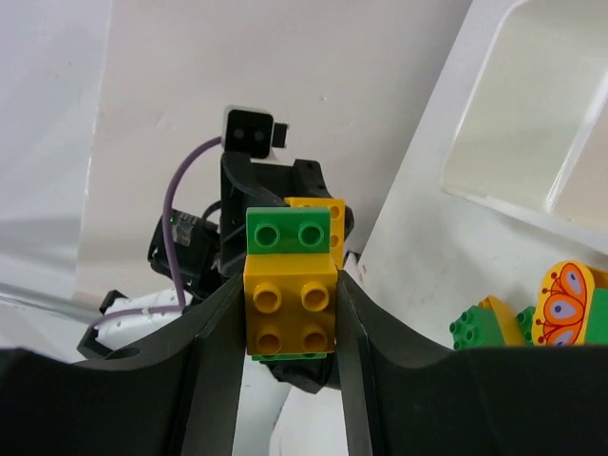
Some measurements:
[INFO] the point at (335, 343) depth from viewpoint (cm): 13
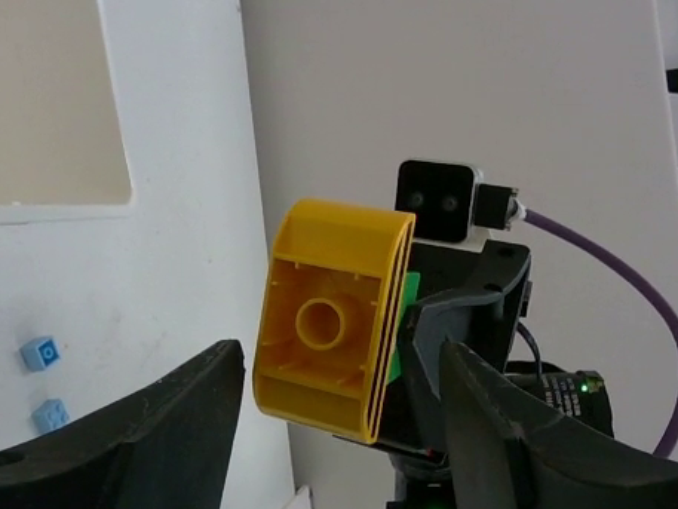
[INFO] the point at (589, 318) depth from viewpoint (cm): 73
